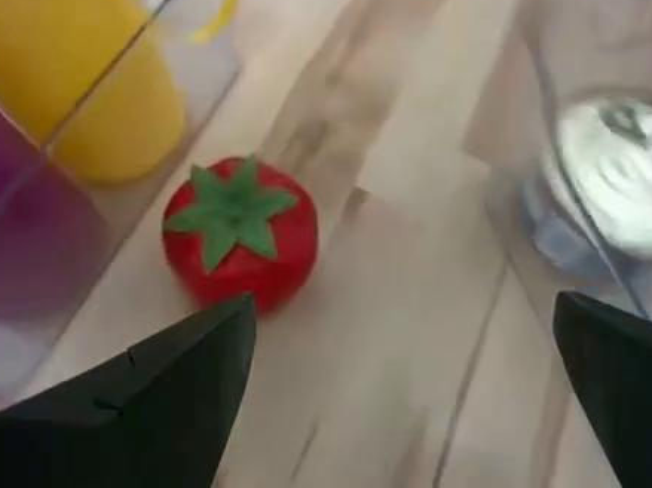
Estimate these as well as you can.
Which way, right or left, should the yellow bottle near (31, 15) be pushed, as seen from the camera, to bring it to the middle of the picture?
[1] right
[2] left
[1]
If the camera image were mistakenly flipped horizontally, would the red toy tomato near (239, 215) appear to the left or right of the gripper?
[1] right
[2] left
[1]
